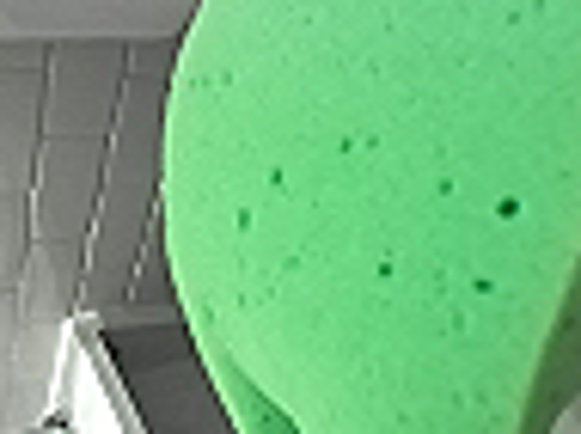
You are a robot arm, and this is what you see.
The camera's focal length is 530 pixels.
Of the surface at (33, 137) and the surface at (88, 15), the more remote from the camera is the surface at (33, 137).
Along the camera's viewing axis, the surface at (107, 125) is sixty-four centimetres out.
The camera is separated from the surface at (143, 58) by sixty-one centimetres.
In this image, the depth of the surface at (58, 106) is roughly fifty-nine centimetres.
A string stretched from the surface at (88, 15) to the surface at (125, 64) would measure twenty-four centimetres.
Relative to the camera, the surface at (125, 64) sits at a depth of sixty centimetres.
